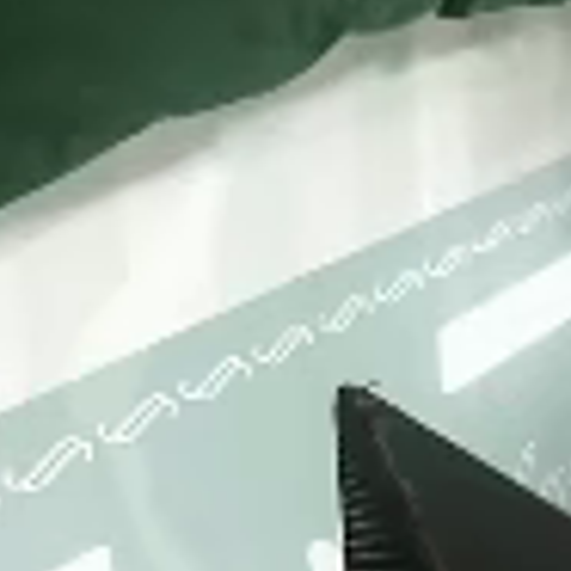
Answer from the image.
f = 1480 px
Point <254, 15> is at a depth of 397 mm.
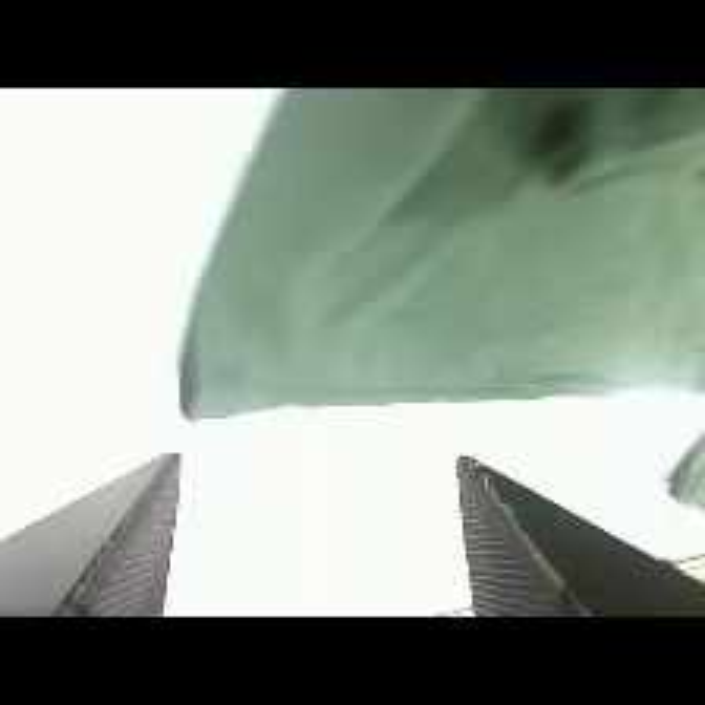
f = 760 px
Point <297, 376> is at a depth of 305 mm.
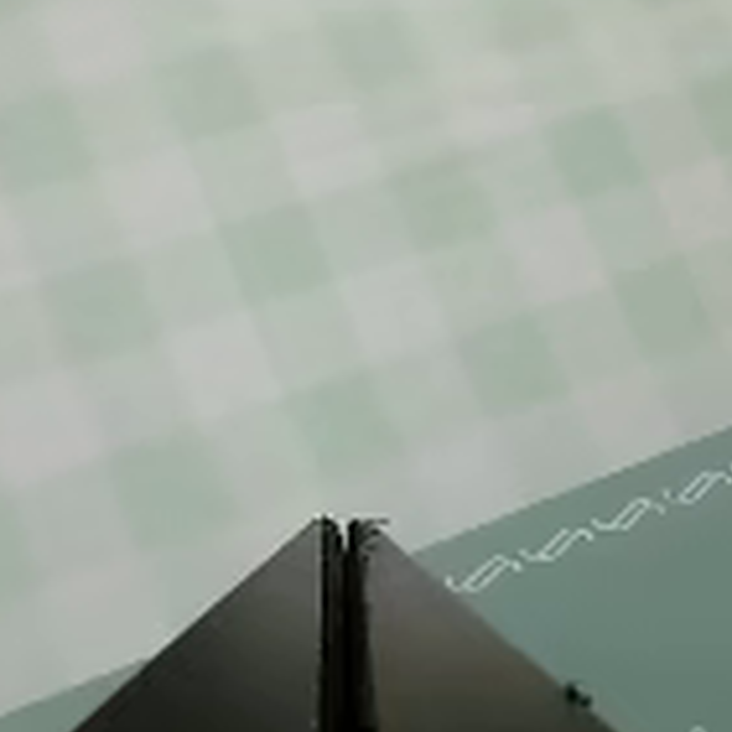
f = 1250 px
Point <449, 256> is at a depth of 550 mm.
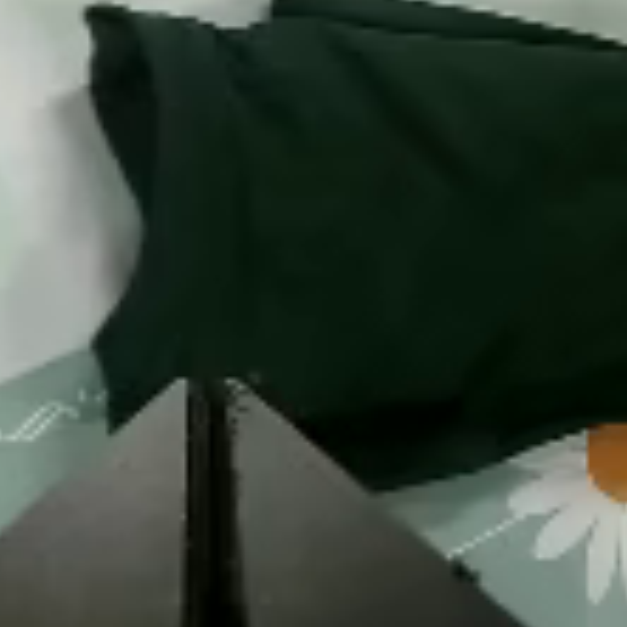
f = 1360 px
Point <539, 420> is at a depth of 569 mm.
